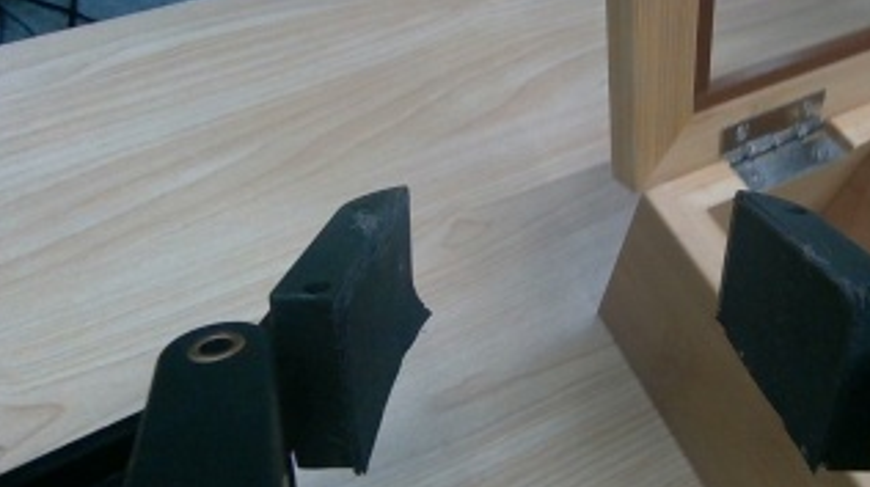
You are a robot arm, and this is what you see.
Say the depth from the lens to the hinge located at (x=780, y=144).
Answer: About 17.2 cm.
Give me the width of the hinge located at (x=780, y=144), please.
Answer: About 2.0 cm.
